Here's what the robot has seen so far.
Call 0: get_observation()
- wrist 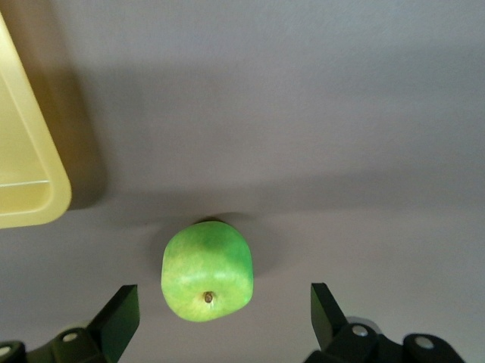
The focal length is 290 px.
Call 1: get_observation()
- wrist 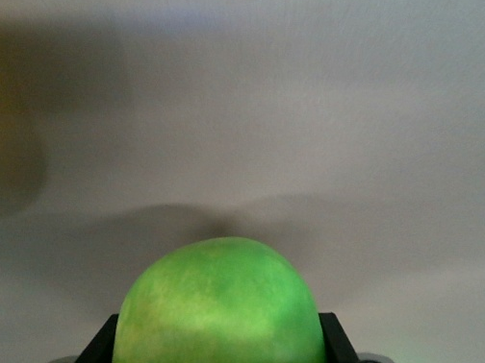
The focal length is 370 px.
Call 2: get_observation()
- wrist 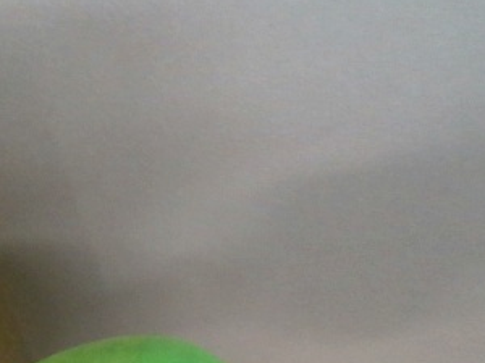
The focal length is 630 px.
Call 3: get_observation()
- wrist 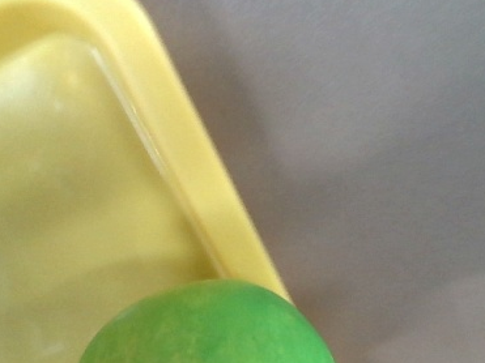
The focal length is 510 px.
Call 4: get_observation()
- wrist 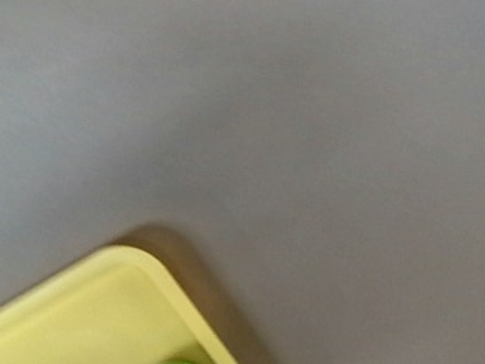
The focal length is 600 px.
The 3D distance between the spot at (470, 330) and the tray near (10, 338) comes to 39 cm.
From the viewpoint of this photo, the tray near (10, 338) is 53 cm away.
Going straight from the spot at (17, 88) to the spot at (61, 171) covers 7 cm.
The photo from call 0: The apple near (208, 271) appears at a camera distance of 22 cm.
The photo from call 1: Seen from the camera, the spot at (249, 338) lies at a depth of 11 cm.
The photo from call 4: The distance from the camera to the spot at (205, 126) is 45 cm.
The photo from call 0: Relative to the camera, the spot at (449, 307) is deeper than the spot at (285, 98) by 13 cm.
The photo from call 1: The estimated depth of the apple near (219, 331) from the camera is 11 cm.
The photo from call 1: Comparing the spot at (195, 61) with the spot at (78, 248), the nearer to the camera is the spot at (195, 61).
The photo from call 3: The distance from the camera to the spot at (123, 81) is 15 cm.
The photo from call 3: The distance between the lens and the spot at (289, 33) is 17 cm.
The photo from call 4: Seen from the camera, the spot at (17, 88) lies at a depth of 46 cm.
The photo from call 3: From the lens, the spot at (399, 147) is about 19 cm away.
